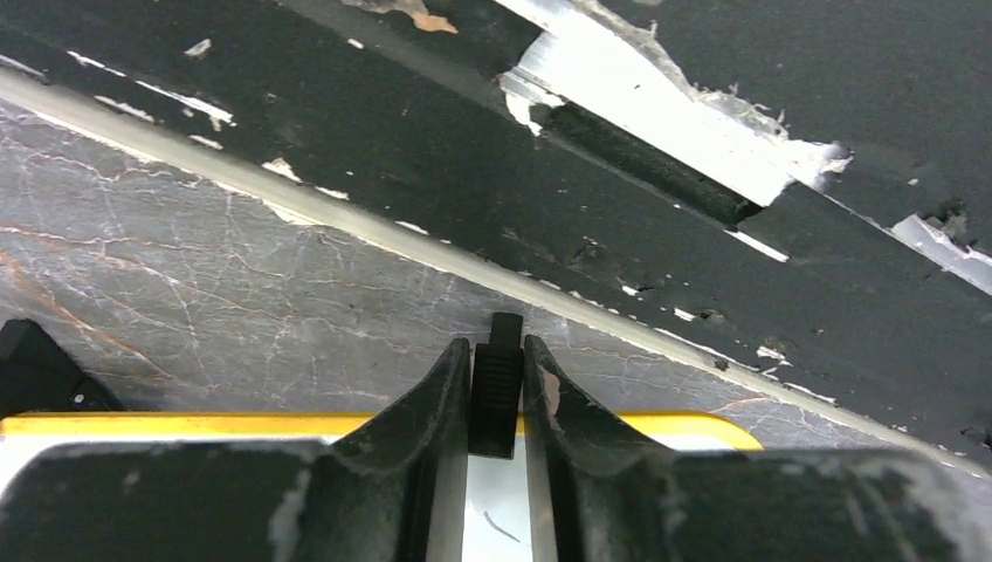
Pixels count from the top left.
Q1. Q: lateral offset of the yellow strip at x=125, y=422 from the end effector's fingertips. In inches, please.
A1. 4.3 in to the left

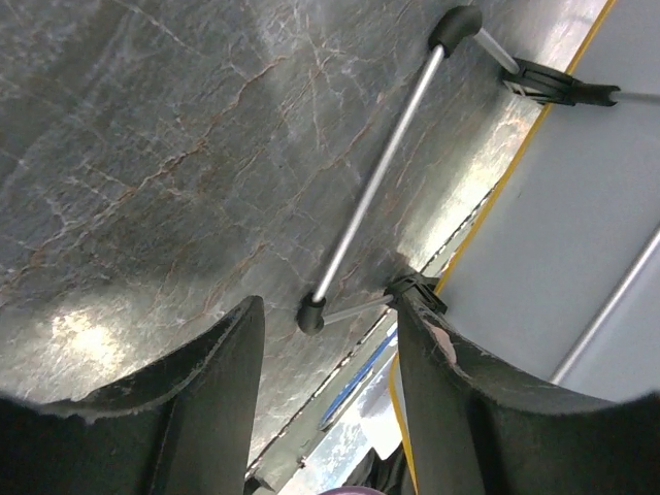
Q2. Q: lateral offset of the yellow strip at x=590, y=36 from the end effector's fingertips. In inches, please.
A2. 6.1 in to the right

